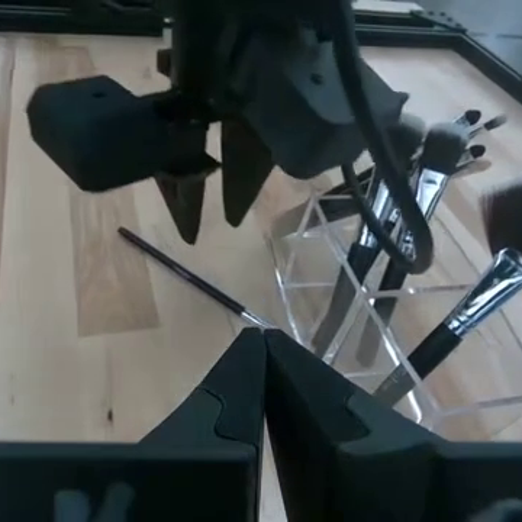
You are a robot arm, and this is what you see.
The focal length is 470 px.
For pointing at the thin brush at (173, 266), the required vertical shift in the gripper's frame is down.
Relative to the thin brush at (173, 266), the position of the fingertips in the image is lower.
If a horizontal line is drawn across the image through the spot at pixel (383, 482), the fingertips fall above it.
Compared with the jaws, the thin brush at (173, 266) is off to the left.
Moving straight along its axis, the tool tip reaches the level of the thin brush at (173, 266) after 0.19 meters.
